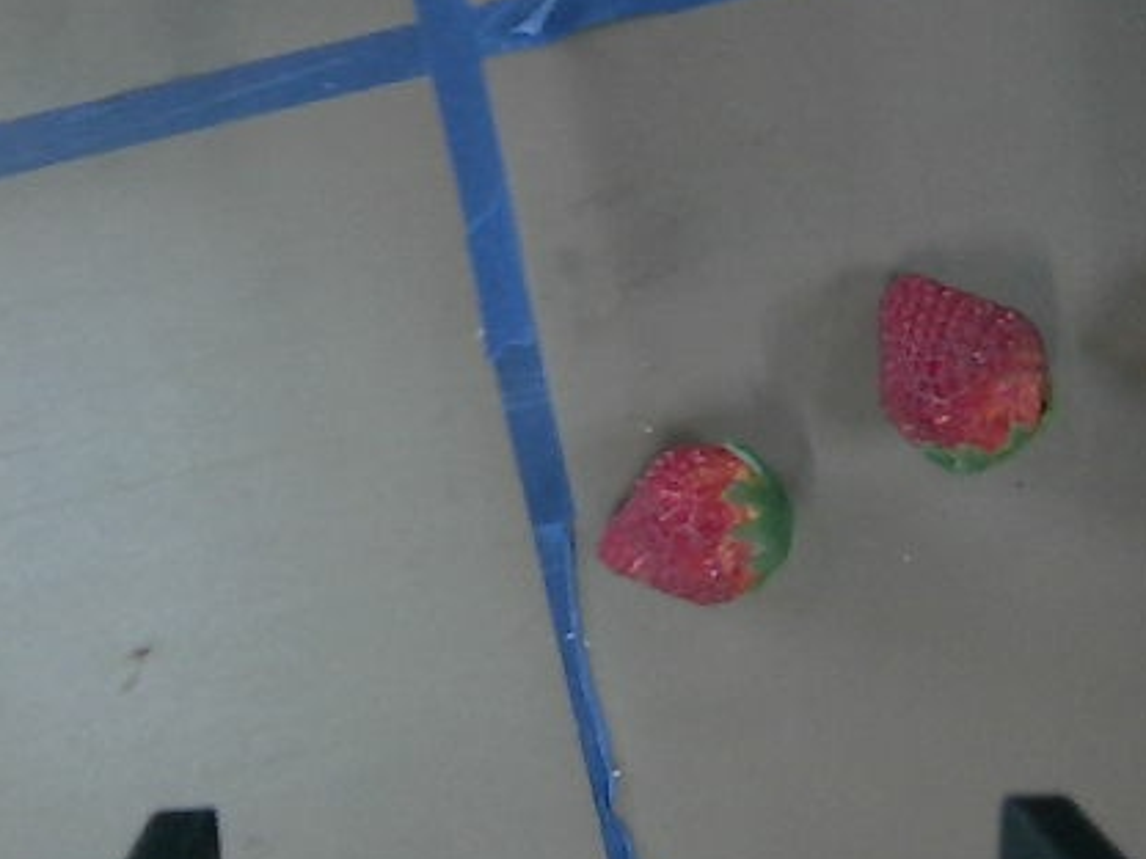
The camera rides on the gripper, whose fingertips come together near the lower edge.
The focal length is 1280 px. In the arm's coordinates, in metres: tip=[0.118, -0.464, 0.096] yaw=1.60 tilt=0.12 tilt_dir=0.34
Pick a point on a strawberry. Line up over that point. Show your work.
Strawberry: at (962, 359)
Going straight down, the gripper lands at: (546, 528)
Error right in the picture ~ 0.076 m
Error up in the picture ~ 0.040 m
Picture right, in the arm's axes = (cos(yaw), sin(yaw)) = (cos(1.60), sin(1.60)) = (-0.029, 1.000)
Picture up, in the arm's axes = (-sin(yaw), cos(yaw)) = (-1.000, -0.029)
Move = error right * picture right + error up * picture up = 0.076 * (-0.029, 1.000) + 0.040 * (-1.000, -0.029) = (-0.042, 0.075) m
New position = tip + move = (0.118, -0.464) + (-0.042, 0.075) = (0.076, -0.389) m
Distance to move = sqrt((-0.042)**2 + 0.075**2) = 0.086 m
Already lined up (within 0.02 m)? 0.086 >= 0.02, so no
